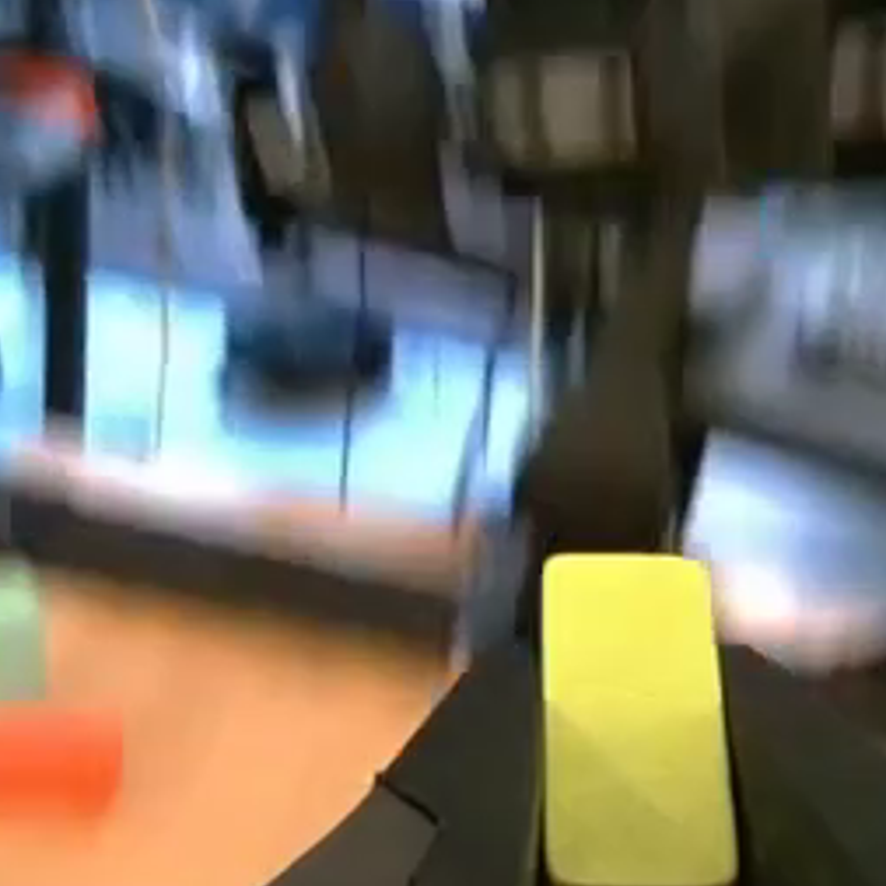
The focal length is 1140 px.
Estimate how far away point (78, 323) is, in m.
2.16
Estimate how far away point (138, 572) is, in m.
0.67
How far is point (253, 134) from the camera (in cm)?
30.1
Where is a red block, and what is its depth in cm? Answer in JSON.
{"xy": [43, 768], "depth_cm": 49.7}
